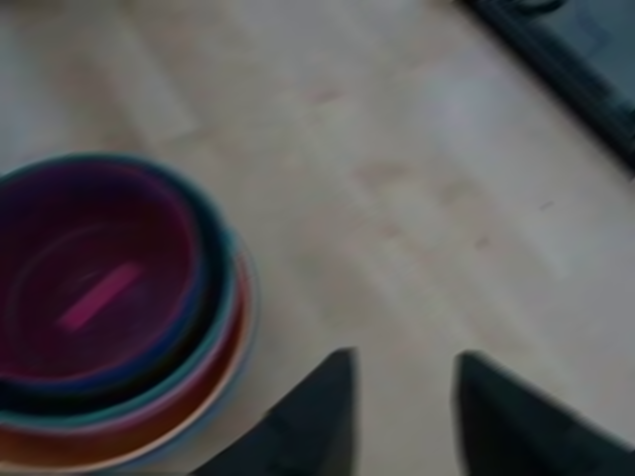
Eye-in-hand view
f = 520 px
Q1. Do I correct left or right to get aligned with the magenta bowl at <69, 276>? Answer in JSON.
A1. {"result": "left"}

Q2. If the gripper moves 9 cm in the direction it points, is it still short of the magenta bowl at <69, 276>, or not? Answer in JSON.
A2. {"result": true}

